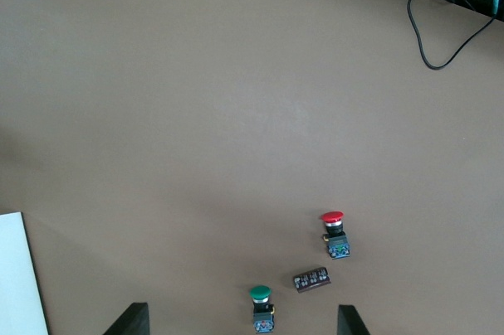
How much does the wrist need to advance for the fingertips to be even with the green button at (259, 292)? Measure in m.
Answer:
Approx. 0.399 metres.
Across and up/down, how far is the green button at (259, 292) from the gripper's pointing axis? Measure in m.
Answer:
0.001 metres to the left; 0.161 metres down.
